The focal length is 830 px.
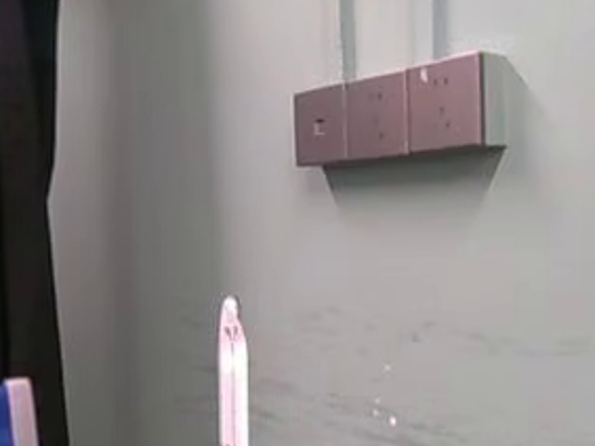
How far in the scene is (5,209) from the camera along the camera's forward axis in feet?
3.426

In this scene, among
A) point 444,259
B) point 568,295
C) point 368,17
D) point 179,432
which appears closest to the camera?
point 568,295

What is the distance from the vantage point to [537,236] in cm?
79.1

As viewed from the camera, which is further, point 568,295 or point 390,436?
point 390,436

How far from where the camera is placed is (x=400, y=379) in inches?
36.21

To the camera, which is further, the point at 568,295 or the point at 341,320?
the point at 341,320

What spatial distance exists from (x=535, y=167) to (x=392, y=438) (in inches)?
13.29

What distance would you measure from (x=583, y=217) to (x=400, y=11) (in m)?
0.301

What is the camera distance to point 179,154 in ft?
4.097

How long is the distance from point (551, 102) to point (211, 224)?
54.7cm

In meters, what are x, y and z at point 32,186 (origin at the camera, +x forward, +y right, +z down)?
(1.064, -0.350, -0.049)

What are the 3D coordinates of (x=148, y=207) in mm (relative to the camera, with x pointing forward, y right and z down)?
(1324, -242, -25)

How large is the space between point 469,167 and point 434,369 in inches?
8.33

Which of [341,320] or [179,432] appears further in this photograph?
[179,432]

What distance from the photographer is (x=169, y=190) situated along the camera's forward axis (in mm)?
1272

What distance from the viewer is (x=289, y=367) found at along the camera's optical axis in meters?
1.061

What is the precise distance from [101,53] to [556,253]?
36.20 inches

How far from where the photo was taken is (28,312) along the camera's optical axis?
1046mm

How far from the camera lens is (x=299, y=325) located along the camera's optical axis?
41.16 inches

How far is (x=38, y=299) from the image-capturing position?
3.471ft

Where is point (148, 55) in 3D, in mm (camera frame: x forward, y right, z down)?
(1313, -239, -265)

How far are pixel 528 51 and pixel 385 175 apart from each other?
205 mm

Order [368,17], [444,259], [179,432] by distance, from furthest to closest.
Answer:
[179,432] → [368,17] → [444,259]
